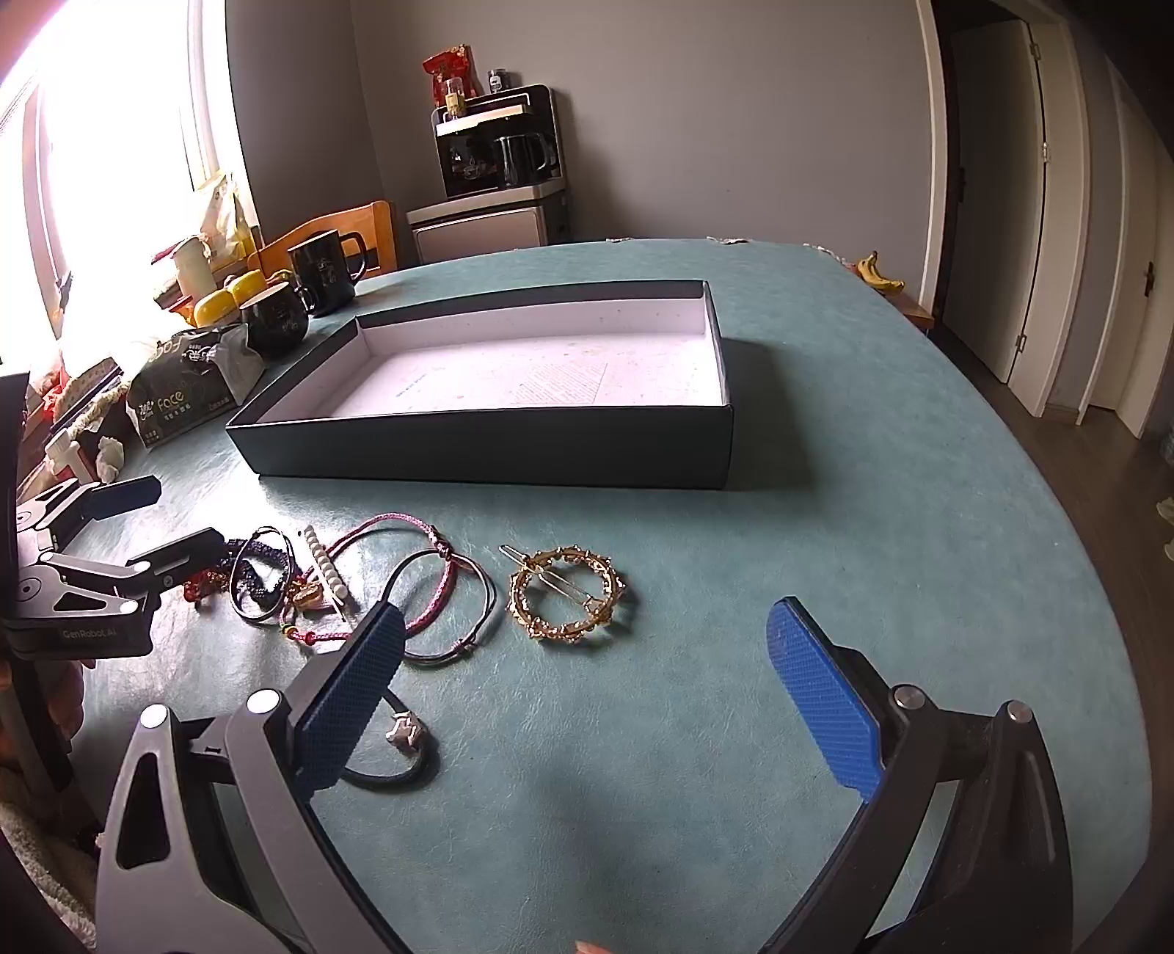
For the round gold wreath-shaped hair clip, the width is 1.6 inches.
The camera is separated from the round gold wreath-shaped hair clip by 6.6 inches.
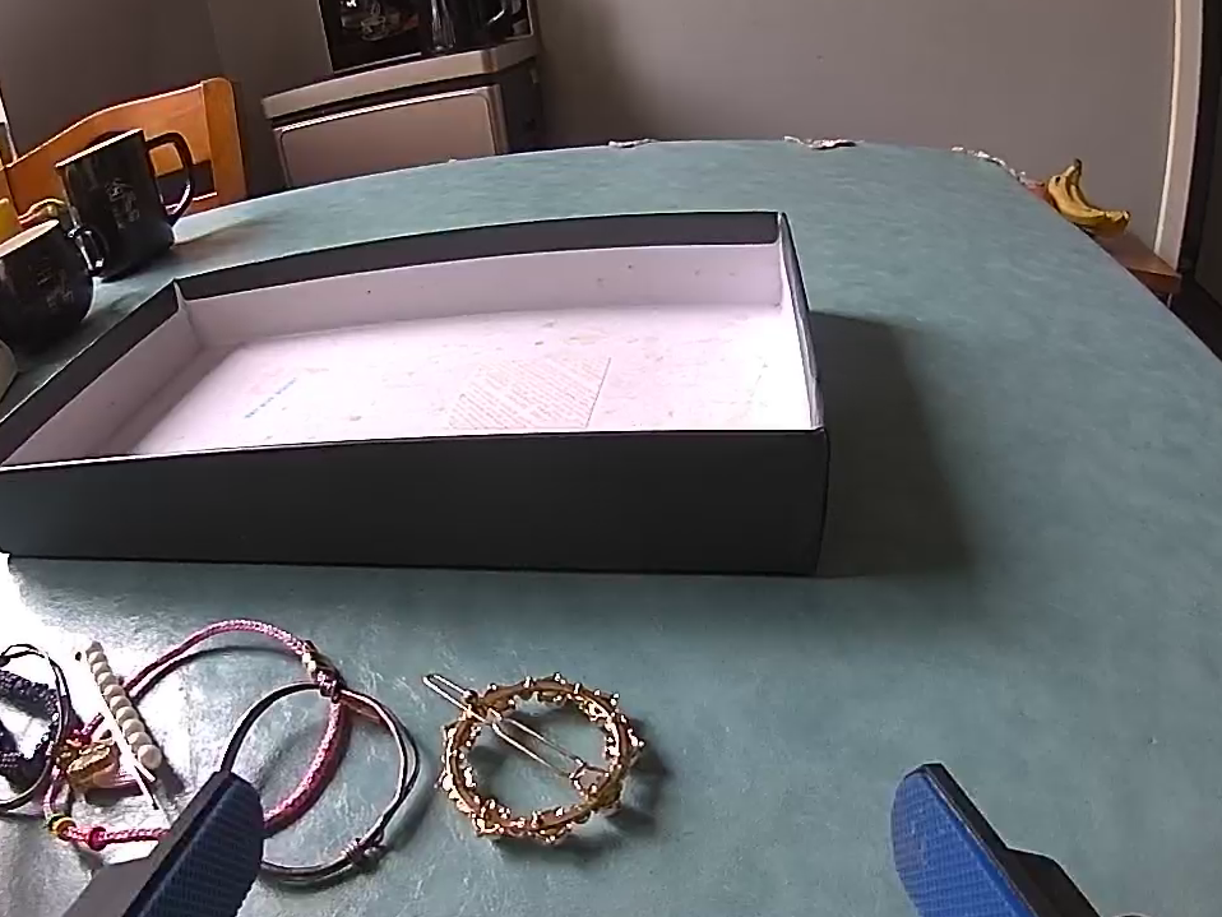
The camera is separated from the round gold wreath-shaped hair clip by 6.6 inches.
